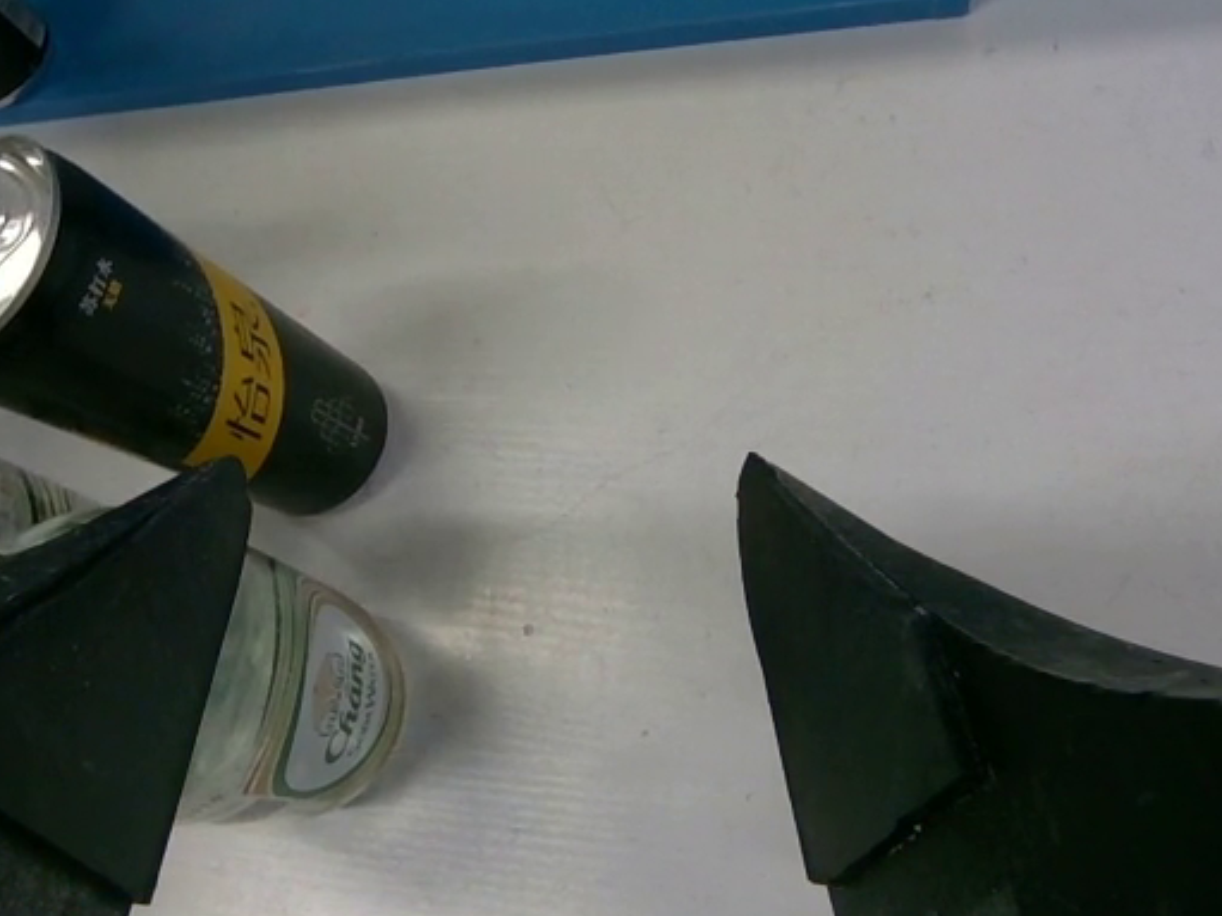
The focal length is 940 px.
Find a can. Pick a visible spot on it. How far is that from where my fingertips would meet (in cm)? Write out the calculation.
Where the fingertips would meet: pixel (488, 487), depth: about 14.9 cm
Can: pixel (27, 290), depth: about 19.0 cm
Forward = object depth - fingertip depth = 19.0 - 14.9 = 4.1 cm
Right of the fingertips: about -9.6 cm
Down from the fingertips: about -3.5 cm
Total distance = sqrt(forward^2 + right^2 + down^2) = sqrt(4.1^2 + (-9.6)^2 + (-3.5)^2) = 11.0 cm
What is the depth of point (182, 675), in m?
0.12
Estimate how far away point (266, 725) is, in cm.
20.1
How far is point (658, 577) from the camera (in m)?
0.28
